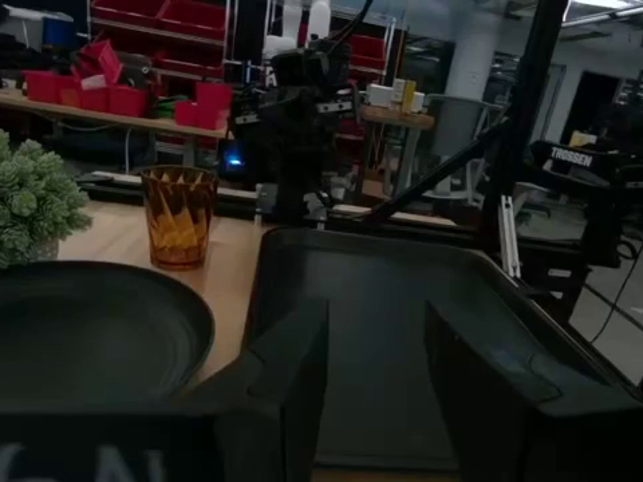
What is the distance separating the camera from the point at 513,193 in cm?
77.4

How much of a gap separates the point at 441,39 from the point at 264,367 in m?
5.674

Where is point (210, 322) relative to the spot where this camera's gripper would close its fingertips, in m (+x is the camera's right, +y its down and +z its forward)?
(-0.110, 0.050, 0.269)

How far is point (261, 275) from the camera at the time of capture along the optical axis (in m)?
0.528

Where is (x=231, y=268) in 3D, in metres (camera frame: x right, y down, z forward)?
(-0.115, 0.035, 0.562)

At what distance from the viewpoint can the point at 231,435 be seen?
3.7 cm

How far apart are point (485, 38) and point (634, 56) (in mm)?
1743

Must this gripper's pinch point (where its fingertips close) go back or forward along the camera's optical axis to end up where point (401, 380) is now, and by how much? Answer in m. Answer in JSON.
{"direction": "forward", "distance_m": 0.286}

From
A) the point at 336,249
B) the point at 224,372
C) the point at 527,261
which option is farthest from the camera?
the point at 527,261

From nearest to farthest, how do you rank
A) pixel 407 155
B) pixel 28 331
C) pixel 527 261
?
pixel 28 331, pixel 527 261, pixel 407 155

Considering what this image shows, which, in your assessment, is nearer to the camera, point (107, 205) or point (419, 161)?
point (107, 205)

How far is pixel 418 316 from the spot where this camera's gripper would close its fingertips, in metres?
0.420

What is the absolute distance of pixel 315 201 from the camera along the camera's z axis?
74.5 centimetres

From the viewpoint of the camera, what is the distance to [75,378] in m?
0.338

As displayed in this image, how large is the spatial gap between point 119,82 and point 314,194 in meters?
1.907

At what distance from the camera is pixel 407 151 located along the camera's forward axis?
8.262ft

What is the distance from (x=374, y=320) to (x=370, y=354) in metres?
0.067

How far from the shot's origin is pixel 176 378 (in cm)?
34.0

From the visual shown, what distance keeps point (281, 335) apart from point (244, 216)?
2.251 ft

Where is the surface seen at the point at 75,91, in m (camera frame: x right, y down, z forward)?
(-1.158, -0.705, 2.102)

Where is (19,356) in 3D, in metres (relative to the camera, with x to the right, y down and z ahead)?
(-0.238, 0.091, 0.351)

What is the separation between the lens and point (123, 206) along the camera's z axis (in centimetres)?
72.1

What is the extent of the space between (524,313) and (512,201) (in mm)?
320

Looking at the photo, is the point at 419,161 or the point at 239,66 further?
the point at 239,66

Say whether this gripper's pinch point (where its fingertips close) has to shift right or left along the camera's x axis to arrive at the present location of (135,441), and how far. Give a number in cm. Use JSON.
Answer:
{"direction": "left", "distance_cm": 3.1}

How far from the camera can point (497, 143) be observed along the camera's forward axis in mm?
761
